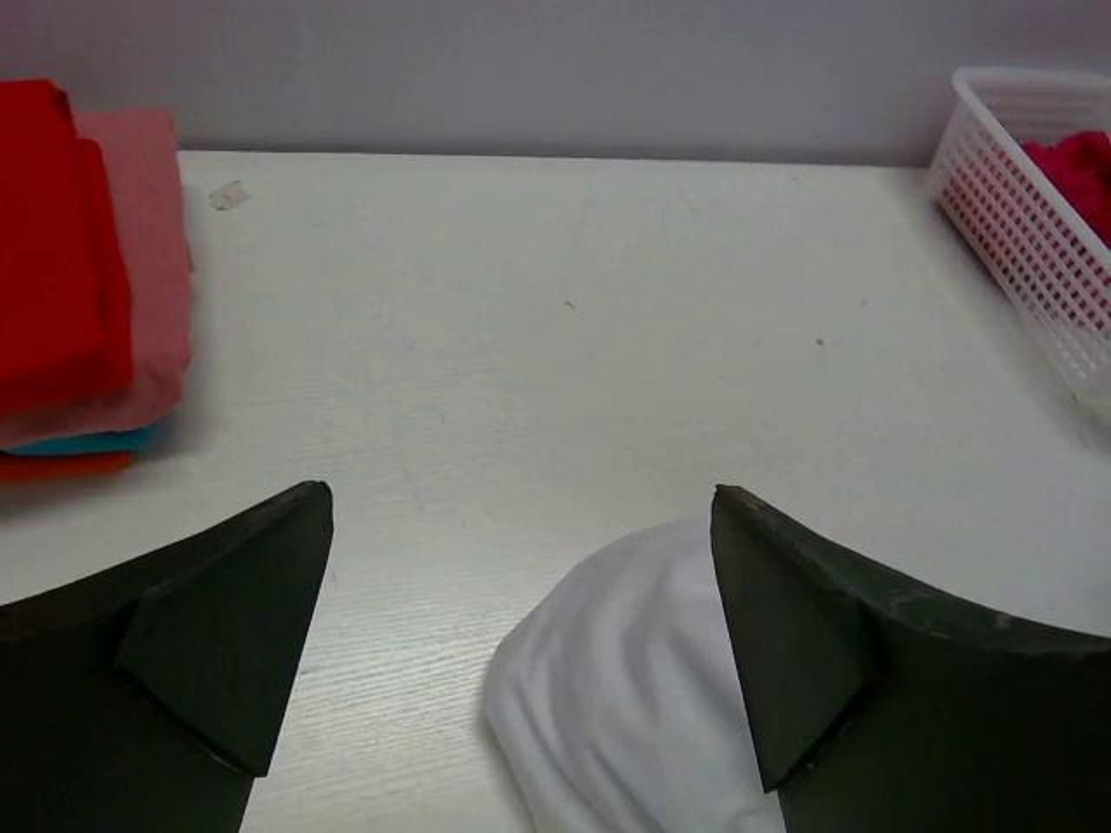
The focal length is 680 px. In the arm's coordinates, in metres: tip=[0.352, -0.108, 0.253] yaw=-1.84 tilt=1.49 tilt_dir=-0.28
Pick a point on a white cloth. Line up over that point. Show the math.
White cloth: pixel (611, 698)
Where the gripper would land: (427, 718)
Gap right in the image ≈ 0.071 m
Gap up in the image ≈ -0.003 m
Image right, in the arm's axes = (cos(yaw), sin(yaw)) = (cos(-1.84), sin(-1.84)) = (-0.266, -0.964)
Image up, in the arm's axes = (-sin(yaw), cos(yaw)) = (0.964, -0.266)
Move = gap right · image right + gap up · image up = 0.071 · (-0.266, -0.964) + (-0.003) · (0.964, -0.266) = (-0.022, -0.068) m
New position = tip + move = (0.352, -0.108) + (-0.022, -0.068) = (0.330, -0.176) m
Length of the move = √((-0.022)² + (-0.068)²) = 0.071 m
Lined up before the move (within 0.02 m)? 0.071 ≥ 0.02, so no
